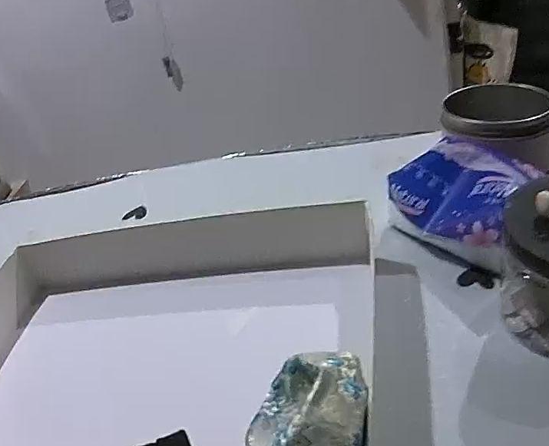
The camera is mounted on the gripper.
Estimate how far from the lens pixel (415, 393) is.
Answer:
The camera is 32.0 cm from pixel (415, 393).
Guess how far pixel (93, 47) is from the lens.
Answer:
About 121.2 cm.
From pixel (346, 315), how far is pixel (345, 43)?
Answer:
Just about 88.5 cm.
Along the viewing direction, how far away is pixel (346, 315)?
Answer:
Its depth is about 38.5 cm.
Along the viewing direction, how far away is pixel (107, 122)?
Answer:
The depth is 130.8 cm.
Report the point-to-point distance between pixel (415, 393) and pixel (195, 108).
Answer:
Around 104.5 cm, point to point.
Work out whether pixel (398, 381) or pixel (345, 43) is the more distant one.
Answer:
I'd go with pixel (345, 43).
